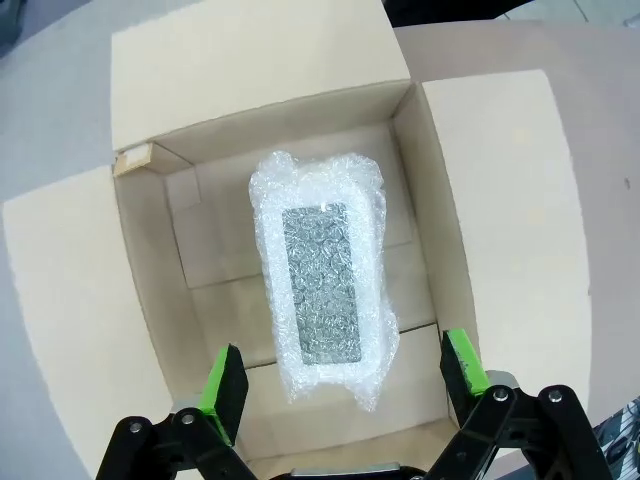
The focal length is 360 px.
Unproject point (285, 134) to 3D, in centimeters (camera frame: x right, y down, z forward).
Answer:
(-3.1, -10.1, 32.3)

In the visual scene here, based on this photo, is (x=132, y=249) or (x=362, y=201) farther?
(x=132, y=249)

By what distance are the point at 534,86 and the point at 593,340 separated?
0.354 m

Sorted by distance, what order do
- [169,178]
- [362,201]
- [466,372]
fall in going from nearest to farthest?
[466,372] < [362,201] < [169,178]

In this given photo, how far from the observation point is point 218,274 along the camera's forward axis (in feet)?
1.173

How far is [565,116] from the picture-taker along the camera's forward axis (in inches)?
14.14

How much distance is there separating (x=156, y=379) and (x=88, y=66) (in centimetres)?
149.9

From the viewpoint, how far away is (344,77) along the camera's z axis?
0.247 m

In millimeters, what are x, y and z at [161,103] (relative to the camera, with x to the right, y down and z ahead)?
(-122, -108, 247)

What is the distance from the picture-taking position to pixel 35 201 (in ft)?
0.767

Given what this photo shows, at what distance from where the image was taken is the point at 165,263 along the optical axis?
0.318 meters

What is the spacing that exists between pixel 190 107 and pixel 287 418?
32.6 centimetres

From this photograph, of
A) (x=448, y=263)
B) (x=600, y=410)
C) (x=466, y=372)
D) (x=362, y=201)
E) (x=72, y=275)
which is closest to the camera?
(x=466, y=372)

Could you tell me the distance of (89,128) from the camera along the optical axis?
1185 millimetres

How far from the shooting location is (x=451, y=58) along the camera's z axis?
35.3cm

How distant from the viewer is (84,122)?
1.182 meters

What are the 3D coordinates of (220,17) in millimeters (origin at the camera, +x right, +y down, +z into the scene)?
(-80, -183, 246)

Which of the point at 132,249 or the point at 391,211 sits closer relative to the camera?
the point at 132,249

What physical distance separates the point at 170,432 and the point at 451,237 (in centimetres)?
24.7

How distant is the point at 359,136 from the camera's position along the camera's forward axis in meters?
0.349

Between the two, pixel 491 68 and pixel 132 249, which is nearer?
pixel 132 249

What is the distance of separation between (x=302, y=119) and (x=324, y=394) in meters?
0.278

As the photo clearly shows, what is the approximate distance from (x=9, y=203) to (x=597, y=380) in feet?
2.382
